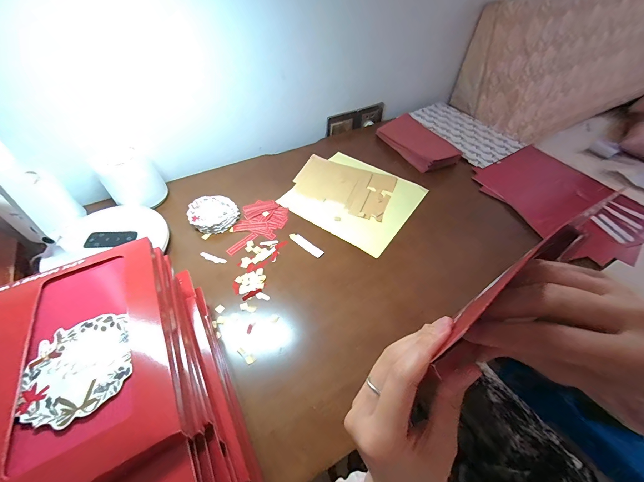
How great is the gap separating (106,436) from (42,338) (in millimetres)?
96

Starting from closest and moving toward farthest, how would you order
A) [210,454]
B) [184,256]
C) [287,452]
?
[210,454], [287,452], [184,256]

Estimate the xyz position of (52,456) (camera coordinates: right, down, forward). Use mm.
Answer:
(-137, 110, 142)

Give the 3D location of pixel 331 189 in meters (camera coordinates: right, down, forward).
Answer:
(0.019, -0.101, 0.551)

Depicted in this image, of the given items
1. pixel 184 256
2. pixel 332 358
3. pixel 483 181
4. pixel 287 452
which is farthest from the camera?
pixel 483 181

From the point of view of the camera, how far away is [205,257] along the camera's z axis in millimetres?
446

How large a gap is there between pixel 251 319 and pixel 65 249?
293mm

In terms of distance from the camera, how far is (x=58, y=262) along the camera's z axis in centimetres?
39.4

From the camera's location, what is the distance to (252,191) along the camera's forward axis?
56.9cm

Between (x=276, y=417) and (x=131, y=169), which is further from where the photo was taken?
(x=131, y=169)

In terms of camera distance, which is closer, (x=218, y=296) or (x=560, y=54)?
(x=218, y=296)

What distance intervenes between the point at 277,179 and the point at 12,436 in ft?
1.697

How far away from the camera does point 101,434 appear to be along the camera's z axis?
0.150 metres

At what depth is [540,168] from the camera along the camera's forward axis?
0.632 meters

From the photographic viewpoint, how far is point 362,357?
350 mm

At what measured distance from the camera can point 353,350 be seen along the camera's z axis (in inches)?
14.00

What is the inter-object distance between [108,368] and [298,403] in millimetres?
207

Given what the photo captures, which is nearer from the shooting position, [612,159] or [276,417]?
[276,417]

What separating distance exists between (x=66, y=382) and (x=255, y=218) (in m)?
0.358

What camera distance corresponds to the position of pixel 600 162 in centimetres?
157.3

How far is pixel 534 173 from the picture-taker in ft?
2.068

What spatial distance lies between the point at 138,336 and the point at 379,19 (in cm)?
76.5

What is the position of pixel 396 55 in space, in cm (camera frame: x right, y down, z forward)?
(18.9, -47.4, 70.9)
